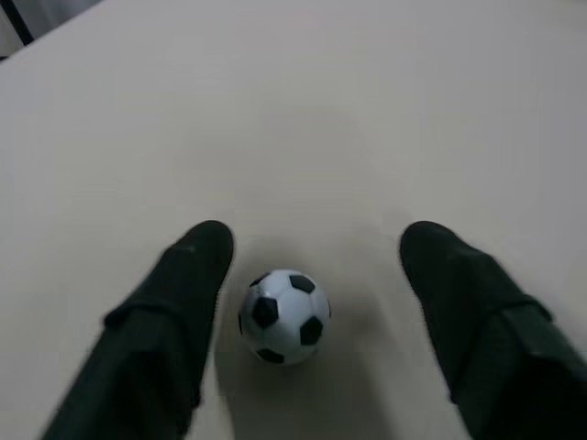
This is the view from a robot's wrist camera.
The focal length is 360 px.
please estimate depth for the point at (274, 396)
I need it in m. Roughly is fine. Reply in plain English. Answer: From the lens, the point at (274, 396) is about 0.09 m away.
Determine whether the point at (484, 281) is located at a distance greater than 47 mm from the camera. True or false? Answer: true
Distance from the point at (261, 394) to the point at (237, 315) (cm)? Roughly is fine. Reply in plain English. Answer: The direct distance between the point at (237, 315) and the point at (261, 394) works out to 2 cm.
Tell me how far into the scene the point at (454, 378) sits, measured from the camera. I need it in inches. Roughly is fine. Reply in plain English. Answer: Relative to the camera, the point at (454, 378) sits at a depth of 3 in.
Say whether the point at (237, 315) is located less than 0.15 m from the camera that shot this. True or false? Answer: true
